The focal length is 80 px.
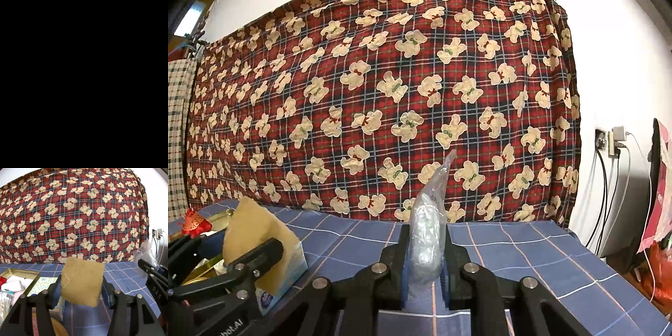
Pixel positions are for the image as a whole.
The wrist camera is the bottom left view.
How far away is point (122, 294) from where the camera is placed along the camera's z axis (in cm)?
6.5

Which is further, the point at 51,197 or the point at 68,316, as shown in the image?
the point at 51,197

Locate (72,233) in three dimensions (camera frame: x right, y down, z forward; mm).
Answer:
(-65, -104, 432)

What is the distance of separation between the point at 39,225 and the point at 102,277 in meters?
0.433

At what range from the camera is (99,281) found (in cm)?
9.6

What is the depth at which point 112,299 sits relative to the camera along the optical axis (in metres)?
0.064

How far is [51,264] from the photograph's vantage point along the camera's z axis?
1.468 feet

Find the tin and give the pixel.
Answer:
(32, 285)

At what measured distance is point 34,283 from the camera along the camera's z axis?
19.3 centimetres

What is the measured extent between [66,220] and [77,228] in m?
0.081

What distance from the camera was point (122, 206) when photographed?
435 mm

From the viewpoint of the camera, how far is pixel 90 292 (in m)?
0.088

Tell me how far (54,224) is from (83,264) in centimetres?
37.0

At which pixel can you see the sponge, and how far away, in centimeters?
(82, 281), 9.5 centimeters

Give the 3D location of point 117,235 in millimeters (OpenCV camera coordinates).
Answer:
(223, -109, 480)

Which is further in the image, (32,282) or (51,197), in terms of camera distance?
(51,197)

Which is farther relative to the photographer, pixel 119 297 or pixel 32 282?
pixel 32 282

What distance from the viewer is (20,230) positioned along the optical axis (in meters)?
0.356

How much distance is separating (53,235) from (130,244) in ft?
1.729
